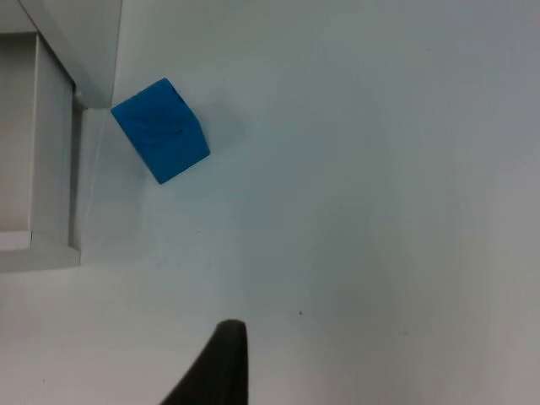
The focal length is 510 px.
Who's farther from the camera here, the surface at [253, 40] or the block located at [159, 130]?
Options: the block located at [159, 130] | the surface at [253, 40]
the surface at [253, 40]
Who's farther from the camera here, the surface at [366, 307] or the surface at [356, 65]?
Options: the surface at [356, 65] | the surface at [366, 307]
the surface at [356, 65]
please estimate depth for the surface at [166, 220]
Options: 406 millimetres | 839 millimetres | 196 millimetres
406 millimetres
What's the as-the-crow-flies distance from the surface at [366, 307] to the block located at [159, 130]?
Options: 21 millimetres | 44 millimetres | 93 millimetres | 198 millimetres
198 millimetres
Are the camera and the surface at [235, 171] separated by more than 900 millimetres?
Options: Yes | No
No
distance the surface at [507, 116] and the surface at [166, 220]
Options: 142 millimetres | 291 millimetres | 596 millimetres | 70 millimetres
291 millimetres
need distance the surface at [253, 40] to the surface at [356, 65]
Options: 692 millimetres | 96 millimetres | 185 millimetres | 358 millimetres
96 millimetres
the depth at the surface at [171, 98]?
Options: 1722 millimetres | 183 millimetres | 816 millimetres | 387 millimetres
387 millimetres
